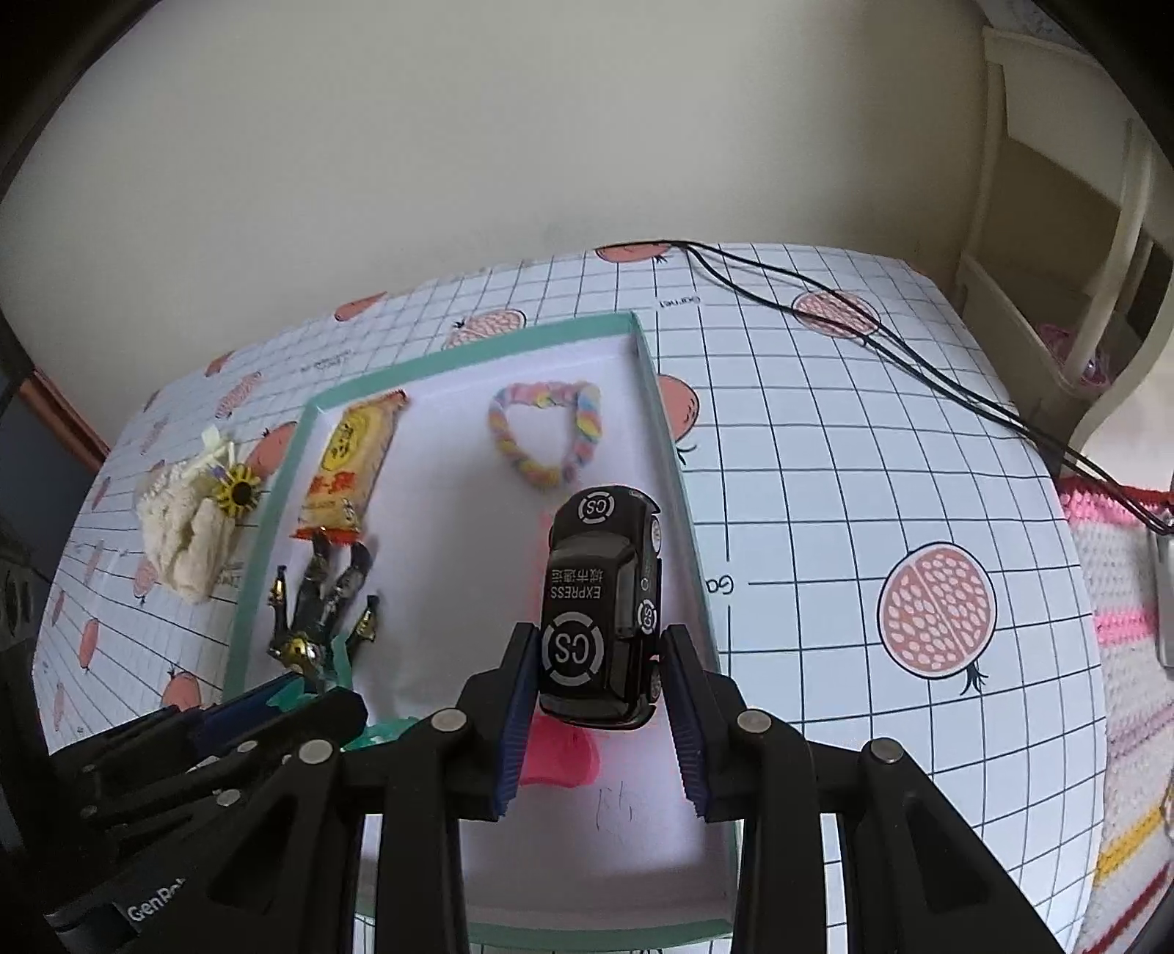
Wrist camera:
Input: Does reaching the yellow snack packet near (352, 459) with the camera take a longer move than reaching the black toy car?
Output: Yes
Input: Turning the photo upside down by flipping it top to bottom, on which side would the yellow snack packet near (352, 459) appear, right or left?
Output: Left
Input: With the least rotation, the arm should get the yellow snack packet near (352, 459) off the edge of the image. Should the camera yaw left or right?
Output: Right
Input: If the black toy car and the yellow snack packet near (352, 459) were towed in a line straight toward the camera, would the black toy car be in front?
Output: Yes
